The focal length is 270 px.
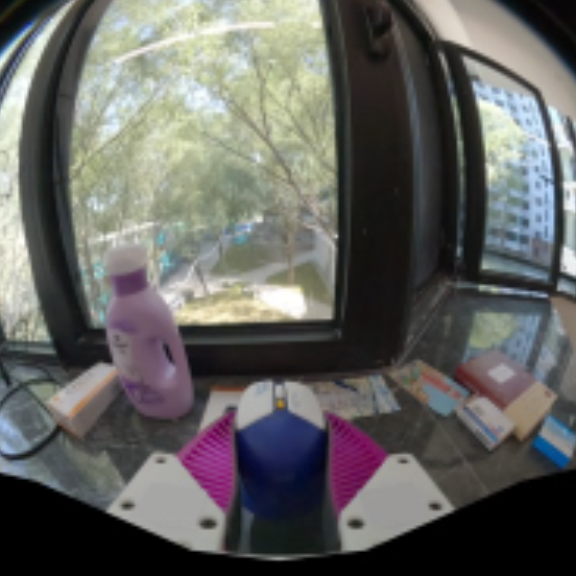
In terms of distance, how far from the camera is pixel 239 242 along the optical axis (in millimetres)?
477

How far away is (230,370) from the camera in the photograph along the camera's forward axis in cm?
48.1

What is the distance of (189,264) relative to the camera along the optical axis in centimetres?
48.3

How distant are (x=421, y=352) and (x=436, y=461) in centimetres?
30.0

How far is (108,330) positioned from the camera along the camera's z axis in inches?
13.22

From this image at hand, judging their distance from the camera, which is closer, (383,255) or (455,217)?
(383,255)

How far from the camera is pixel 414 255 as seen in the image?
0.45 meters

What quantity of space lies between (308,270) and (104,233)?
41.1 cm

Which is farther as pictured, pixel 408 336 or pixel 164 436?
pixel 408 336

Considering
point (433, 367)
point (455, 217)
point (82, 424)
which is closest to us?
point (82, 424)

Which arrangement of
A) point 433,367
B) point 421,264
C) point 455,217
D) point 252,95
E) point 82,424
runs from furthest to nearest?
point 455,217, point 421,264, point 433,367, point 252,95, point 82,424

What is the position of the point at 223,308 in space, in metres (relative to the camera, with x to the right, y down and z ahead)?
(-0.122, 0.037, 0.512)

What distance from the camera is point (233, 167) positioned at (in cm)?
43.5

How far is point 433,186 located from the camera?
0.78 m

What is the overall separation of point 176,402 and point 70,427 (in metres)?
0.20

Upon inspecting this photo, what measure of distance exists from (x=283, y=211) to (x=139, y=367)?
1.129 feet

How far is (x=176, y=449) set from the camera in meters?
0.31

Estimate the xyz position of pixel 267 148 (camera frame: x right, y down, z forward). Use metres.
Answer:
(-0.033, -0.241, 0.427)

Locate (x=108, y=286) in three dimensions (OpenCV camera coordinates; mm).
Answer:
(-374, -11, 483)

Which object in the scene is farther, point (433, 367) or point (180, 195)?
point (433, 367)

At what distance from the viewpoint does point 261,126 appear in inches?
16.25

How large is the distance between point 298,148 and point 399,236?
0.733 feet

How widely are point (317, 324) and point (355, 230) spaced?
0.18m
